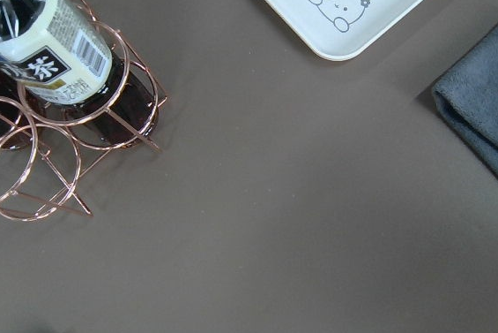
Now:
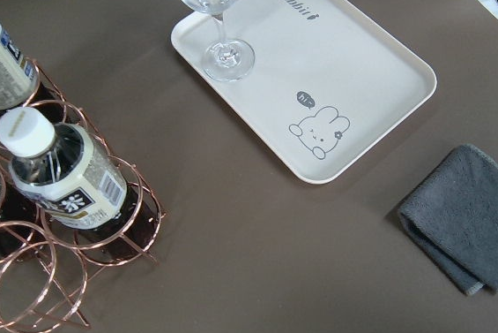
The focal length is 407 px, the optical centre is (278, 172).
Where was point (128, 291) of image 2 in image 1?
[131, 179]
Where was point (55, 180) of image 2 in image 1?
[13, 36]
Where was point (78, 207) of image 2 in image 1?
[51, 73]
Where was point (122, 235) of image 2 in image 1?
[108, 110]
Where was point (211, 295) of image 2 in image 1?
[219, 184]
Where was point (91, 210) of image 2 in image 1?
[68, 79]
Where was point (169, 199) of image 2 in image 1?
[170, 81]
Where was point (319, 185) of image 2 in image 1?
[341, 63]
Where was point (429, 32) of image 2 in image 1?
out of view
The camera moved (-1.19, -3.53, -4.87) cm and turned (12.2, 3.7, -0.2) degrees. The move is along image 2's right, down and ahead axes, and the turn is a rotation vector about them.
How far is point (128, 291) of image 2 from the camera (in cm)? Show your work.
Match in image 1: (131, 179)
Lens distortion: small
Corrected for the turn = (131, 179) rotated by (-12.2, -3.7, 0.2) degrees = (96, 268)
Parallax in x = 96 - 128 = -32 px
Pixels from centre = 96 - 278 = -182 px
Depth = (focal length * move right - pixels from centre * move ahead) / parallax = (407 * (-1.19) - (-182) * (-4.87)) / (-32) = (-484.33 - 886.34) / (-32) = -1370.67 / (-32) = 42.8 cm
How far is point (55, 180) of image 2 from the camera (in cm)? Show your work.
Match in image 1: (13, 36)
Lens distortion: small
Corrected for the turn = (13, 36) rotated by (-12.2, -3.7, 0.2) degrees = (-12, 122)
Parallax in x = -12 - 55 = -67 px
Pixels from centre = -12 - 278 = -290 px
Depth = (focal length * move right - pixels from centre * move ahead) / parallax = (407 * (-1.19) - (-290) * (-4.87)) / (-67) = (-484.33 - 1412.3) / (-67) = -1896.63 / (-67) = 28.3 cm
